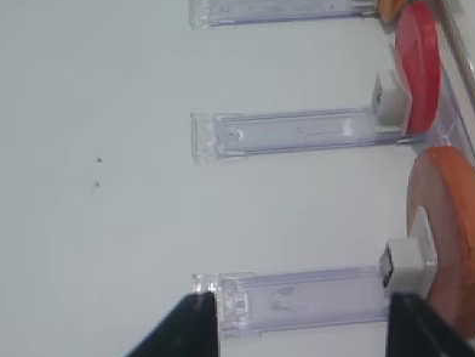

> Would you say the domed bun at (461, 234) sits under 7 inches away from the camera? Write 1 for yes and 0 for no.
0
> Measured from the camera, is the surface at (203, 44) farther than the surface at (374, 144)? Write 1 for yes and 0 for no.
1
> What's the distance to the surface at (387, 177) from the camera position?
Roughly 15.1 inches from the viewpoint.
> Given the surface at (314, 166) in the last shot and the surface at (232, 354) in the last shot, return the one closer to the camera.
Should be the surface at (232, 354) in the last shot.
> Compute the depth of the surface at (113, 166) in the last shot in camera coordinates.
About 16.0 inches.
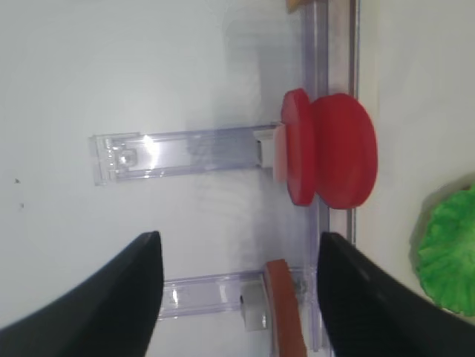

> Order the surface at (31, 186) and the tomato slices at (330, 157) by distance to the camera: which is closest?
Looks like the tomato slices at (330, 157).
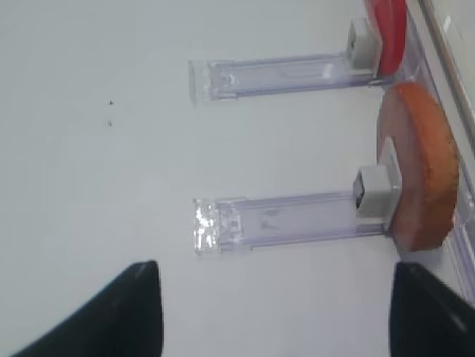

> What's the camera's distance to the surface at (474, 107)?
Estimated at 15.0 inches.
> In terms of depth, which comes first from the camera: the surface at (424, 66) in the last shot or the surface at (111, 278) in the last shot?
The surface at (111, 278) in the last shot is closer.
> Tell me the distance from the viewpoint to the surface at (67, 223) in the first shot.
Depth: 15.0 inches.
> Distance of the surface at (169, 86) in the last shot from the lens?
Depth: 16.3 inches.
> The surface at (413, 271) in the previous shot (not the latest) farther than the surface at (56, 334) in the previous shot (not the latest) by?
Depth difference is 10.2 inches.
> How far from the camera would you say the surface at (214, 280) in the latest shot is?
Somewhere near 12.9 inches.
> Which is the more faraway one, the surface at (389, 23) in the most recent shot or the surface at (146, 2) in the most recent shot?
The surface at (146, 2) in the most recent shot is the farther one.
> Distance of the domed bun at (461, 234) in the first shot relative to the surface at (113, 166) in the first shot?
~9.4 inches
